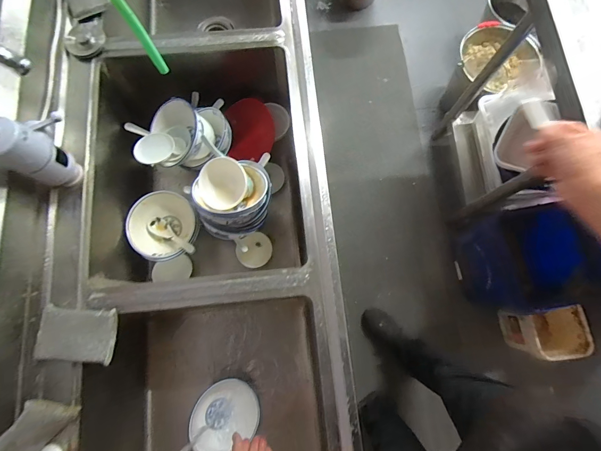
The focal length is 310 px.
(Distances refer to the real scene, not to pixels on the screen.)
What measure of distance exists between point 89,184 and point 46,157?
0.310 ft

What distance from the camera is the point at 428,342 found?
3.974 feet

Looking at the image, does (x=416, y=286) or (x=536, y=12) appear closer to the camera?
(x=536, y=12)

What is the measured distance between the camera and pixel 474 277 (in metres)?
1.157

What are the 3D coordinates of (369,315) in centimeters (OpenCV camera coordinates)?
(27.3, 35.5, 120.4)

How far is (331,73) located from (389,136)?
1.348 ft

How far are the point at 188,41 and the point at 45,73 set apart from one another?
0.948ft

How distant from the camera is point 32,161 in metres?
0.478

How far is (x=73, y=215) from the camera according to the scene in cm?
57.7

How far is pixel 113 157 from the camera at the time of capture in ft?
2.144

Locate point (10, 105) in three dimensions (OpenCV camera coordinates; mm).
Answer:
(-517, -214, 545)

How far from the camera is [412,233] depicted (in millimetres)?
1342

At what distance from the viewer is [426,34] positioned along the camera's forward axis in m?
1.646

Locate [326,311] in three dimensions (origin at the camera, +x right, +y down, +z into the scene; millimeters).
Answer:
(46, 153, 545)

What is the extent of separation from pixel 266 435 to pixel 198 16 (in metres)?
1.256

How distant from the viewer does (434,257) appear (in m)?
1.314

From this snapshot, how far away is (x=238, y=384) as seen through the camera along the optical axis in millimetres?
716

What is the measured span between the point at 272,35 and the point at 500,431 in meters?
0.875

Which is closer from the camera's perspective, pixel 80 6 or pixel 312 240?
pixel 312 240

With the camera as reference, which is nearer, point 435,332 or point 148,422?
point 148,422

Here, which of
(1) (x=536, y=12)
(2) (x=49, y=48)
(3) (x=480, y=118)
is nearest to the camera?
(2) (x=49, y=48)

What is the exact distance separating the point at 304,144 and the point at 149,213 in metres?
0.396

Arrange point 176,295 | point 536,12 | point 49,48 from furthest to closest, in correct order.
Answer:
point 536,12
point 49,48
point 176,295
